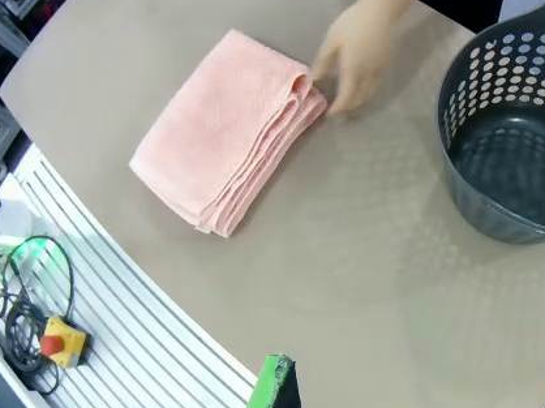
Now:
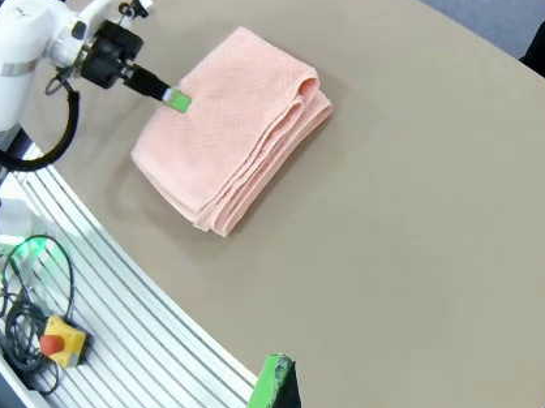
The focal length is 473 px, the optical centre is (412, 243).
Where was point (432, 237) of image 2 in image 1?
[431, 238]
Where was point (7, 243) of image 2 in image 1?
[6, 243]
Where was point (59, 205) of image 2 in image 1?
[59, 206]
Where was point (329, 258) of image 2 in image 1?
[329, 259]
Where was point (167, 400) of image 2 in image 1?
[167, 401]
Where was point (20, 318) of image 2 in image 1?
[20, 319]
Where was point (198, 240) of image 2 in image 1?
[198, 241]
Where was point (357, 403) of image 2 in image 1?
[357, 403]
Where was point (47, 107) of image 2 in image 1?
[47, 108]
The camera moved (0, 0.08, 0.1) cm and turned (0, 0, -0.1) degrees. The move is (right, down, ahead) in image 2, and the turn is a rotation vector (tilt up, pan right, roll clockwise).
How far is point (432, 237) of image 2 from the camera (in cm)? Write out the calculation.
Same point in image 1: (431, 238)
Lens distortion: small
With the camera's turn undone = (431, 238) rotated by (0, 0, 0.1) degrees = (431, 238)
Disparity in x = 431 - 432 = -1 px, too small to triangulate
Depth ~ 63.4 cm
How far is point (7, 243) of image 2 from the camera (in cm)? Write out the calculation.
Same point in image 1: (6, 243)
Lens distortion: too large to triangulate
Depth ~ 70.7 cm
